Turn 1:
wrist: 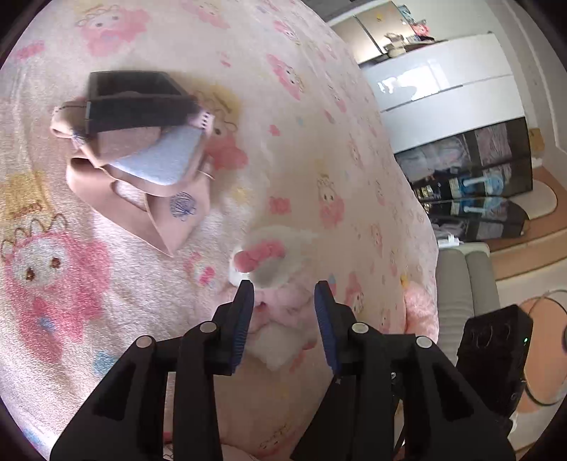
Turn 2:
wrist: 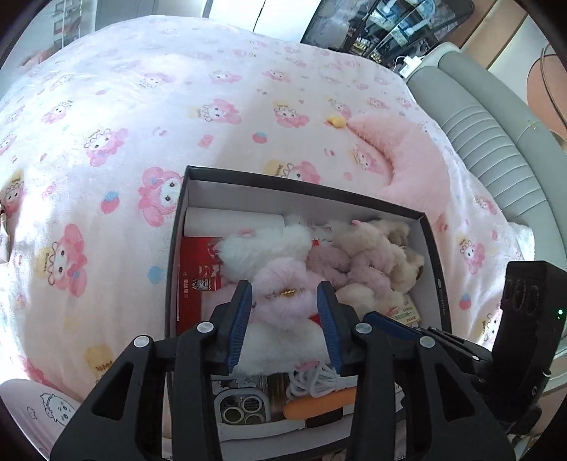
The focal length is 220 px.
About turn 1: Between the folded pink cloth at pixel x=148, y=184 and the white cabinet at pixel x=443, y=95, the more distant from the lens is the white cabinet.
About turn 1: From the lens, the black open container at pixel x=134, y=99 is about 80mm away.
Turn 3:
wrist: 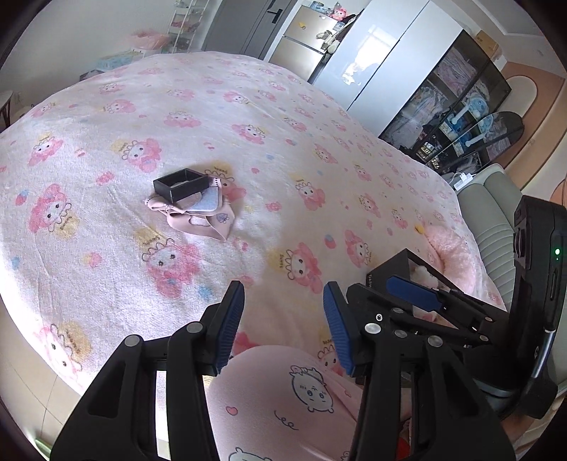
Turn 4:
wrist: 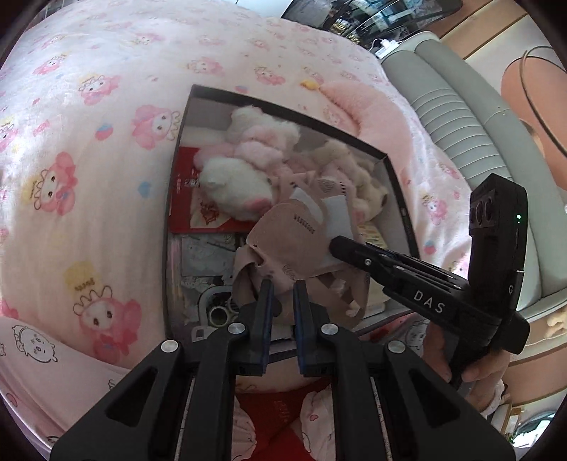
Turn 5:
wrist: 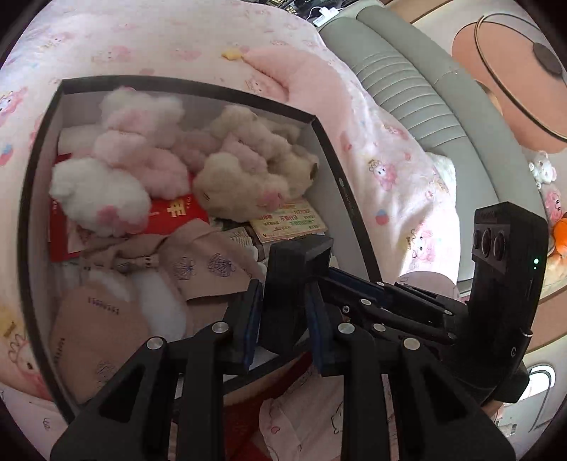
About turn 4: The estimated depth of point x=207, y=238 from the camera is 182mm.
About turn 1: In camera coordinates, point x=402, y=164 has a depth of 1705mm.
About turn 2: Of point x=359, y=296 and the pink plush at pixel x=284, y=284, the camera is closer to the pink plush at pixel x=284, y=284.
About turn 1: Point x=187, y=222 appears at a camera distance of 125mm.
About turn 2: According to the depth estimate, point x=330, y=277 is 195mm from the camera.
